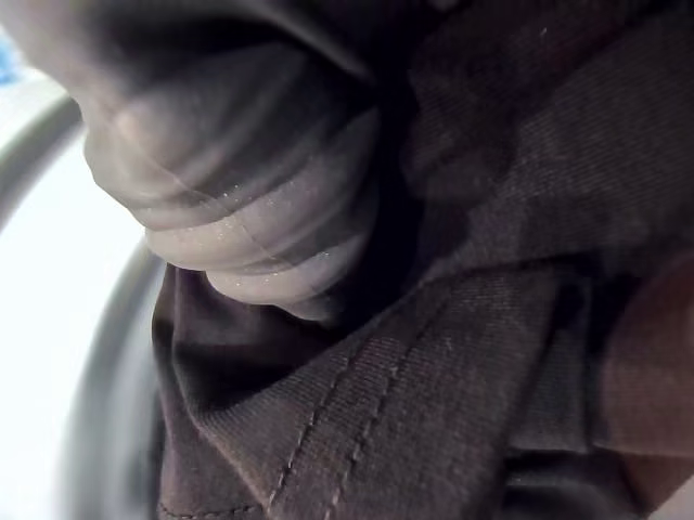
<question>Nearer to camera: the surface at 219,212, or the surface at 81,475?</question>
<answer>the surface at 219,212</answer>
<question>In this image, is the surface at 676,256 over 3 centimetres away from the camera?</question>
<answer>yes</answer>
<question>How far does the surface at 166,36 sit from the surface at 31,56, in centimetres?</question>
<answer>1.6 centimetres</answer>
